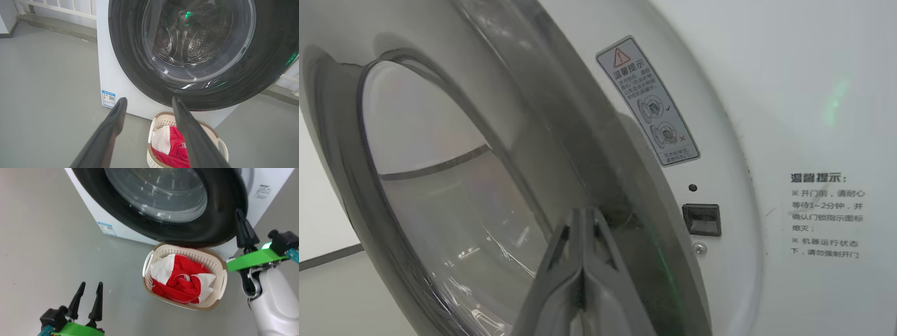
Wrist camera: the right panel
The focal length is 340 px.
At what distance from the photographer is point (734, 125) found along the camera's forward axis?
0.21 meters

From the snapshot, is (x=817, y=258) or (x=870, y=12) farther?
(x=817, y=258)

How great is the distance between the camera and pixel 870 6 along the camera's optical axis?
14.8 cm

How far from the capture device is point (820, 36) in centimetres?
16.1

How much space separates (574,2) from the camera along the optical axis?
227 millimetres

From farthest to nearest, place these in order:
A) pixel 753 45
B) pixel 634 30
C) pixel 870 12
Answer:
pixel 634 30
pixel 753 45
pixel 870 12

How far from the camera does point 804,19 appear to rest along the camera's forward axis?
0.530 feet

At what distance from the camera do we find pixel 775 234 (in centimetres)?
21.7

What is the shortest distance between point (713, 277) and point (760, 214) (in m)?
0.07

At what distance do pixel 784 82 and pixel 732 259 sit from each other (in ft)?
0.42

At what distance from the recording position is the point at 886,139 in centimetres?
16.2

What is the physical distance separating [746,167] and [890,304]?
10.8 cm

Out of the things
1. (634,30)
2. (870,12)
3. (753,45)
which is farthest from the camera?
(634,30)

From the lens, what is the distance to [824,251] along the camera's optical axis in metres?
0.20

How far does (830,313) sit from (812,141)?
0.11m

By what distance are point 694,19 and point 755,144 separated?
7.8 centimetres

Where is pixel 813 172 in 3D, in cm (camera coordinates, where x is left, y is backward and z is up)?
(-11.2, -18.3, -0.2)

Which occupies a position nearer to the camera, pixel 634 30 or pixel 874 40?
pixel 874 40

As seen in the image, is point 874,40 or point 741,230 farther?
point 741,230

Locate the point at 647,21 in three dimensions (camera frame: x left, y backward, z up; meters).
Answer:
(-0.029, -0.210, 0.088)

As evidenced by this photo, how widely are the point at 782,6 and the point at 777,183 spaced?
95mm

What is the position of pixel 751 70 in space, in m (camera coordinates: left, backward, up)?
(-0.080, -0.185, 0.051)

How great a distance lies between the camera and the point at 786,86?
0.18 m
